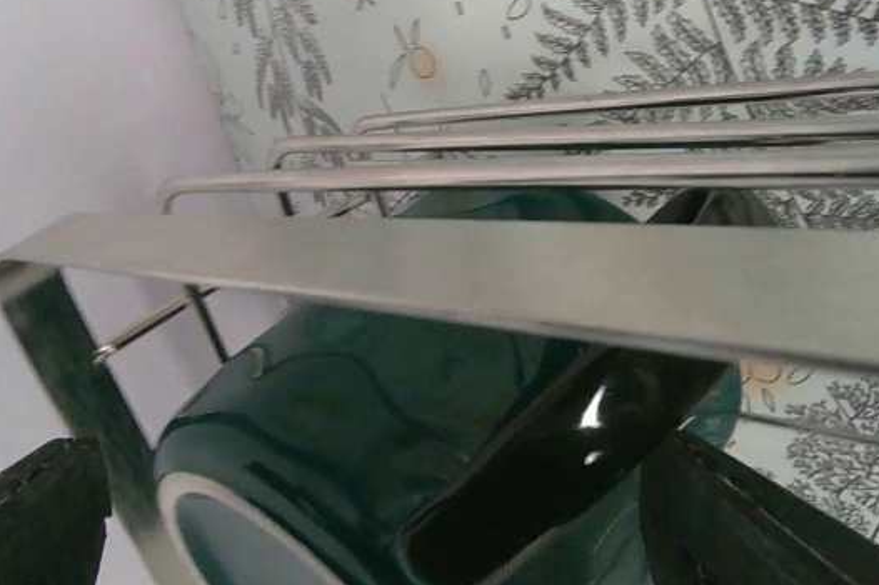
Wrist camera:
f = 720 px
Q1. If tape were laid horizontally from the left edge of the picture, which would it reach using less tape, the green mug at <399, 455> or the dark handle at <557, 457>?
[A] the dark handle
[B] the green mug
A1. [B]

Q2. If a person described the dark handle at <557, 457> as being to the left of the green mug at <399, 455> here, did they get it right?
[A] yes
[B] no
A2. [B]

